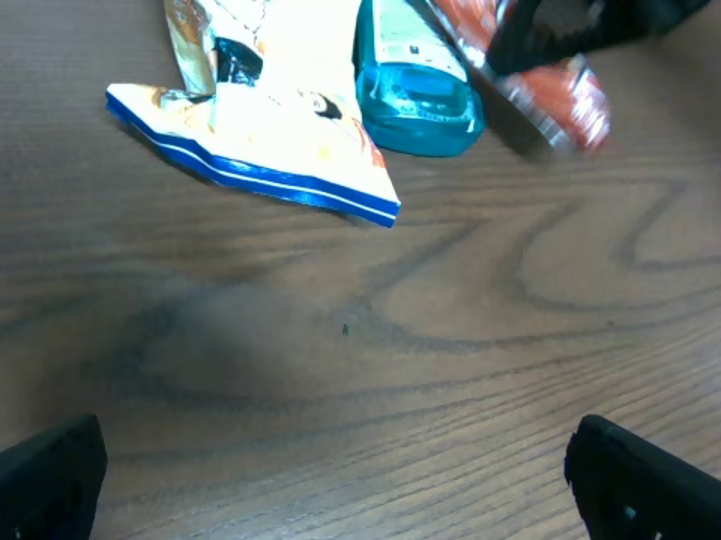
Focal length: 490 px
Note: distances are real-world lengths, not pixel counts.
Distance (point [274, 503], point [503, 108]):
285 millimeters.
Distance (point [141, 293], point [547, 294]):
220 millimeters.
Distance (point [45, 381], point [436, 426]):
171 millimeters.
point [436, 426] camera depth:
235 millimeters.
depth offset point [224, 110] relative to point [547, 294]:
-82 millimeters.
